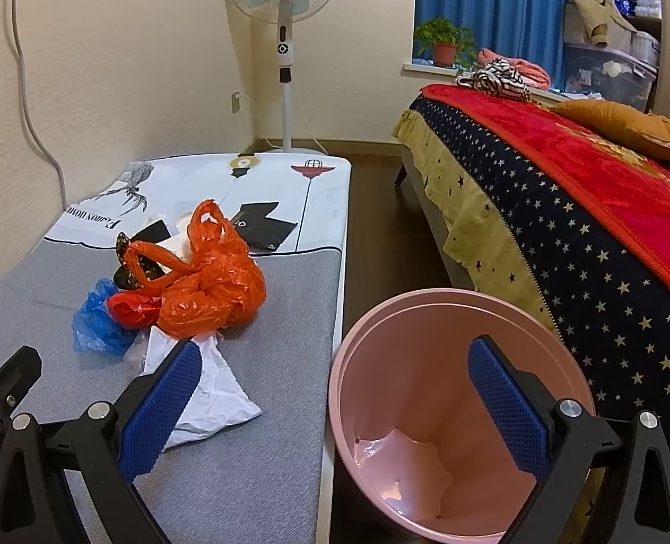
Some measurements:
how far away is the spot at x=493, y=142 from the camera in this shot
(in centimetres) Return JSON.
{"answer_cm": 46.1}
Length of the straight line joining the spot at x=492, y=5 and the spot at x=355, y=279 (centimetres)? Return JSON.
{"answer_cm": 217.3}
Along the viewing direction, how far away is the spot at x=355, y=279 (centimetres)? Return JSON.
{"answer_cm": 93.3}
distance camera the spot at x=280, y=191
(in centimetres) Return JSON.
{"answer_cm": 50.1}
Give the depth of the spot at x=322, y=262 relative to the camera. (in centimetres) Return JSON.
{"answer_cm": 35.4}
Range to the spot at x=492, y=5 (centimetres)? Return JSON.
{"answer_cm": 146.8}
